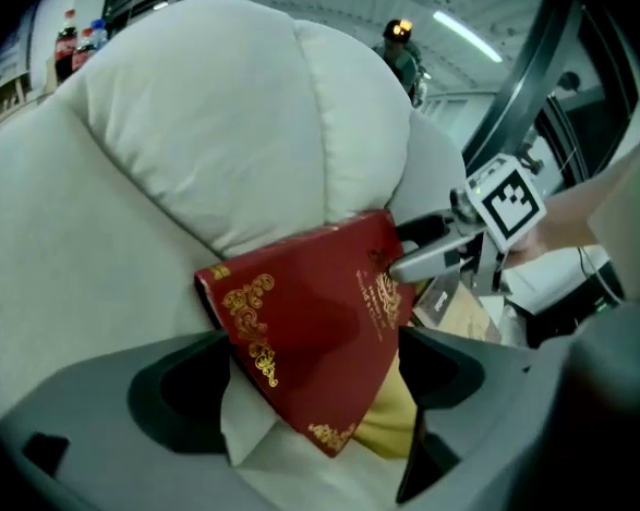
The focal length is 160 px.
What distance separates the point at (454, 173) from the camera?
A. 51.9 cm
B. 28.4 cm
B. 28.4 cm
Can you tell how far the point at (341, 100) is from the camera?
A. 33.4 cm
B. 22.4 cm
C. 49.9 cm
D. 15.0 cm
D. 15.0 cm
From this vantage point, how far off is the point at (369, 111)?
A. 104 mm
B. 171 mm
B. 171 mm
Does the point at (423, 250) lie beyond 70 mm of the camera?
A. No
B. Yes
B. Yes
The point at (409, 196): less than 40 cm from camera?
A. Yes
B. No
A. Yes
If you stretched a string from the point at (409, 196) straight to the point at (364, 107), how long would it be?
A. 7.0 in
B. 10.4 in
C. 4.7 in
A. 7.0 in
